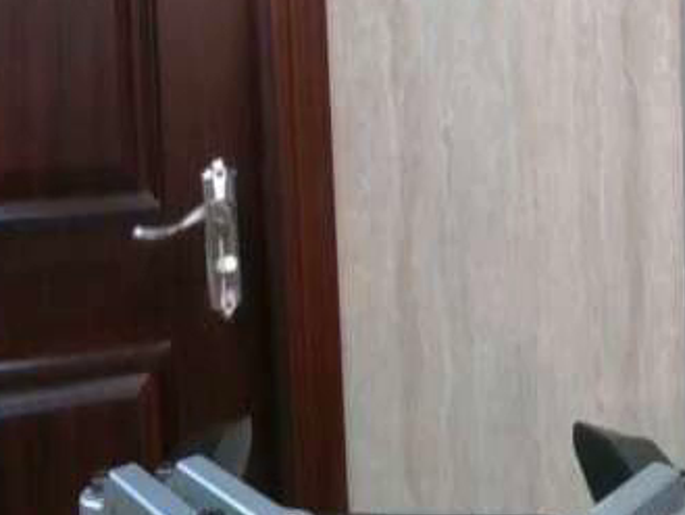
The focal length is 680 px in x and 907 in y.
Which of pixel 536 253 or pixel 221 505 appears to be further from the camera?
pixel 536 253

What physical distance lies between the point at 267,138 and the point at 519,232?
340 millimetres

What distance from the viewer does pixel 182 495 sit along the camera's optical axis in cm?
16.5

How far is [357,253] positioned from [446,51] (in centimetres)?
22.3

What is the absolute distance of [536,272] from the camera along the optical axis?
35.16 inches

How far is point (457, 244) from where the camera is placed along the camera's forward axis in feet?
2.857

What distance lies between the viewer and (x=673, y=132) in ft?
3.010

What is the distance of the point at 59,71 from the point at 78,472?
382mm

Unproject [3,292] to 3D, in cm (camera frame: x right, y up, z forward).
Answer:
(-41.6, -3.1, 86.2)

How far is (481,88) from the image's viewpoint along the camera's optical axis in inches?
33.89

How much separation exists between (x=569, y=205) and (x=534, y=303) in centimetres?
11.0

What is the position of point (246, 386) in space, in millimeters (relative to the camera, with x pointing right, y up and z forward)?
(-126, -127, 927)

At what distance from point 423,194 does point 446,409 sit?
0.212m

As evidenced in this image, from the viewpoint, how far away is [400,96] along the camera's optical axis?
842 mm

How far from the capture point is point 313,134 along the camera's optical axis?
0.802 m

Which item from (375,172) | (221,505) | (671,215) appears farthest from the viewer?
(671,215)

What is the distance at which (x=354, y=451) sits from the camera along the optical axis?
867mm

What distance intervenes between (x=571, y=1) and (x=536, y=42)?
67 millimetres

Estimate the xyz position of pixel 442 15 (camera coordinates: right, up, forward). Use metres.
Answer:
(0.128, 0.231, 0.844)

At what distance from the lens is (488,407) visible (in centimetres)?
89.5

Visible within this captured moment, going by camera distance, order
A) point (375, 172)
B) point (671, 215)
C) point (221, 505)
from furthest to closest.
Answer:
point (671, 215) > point (375, 172) > point (221, 505)

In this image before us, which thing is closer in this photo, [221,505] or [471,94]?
[221,505]
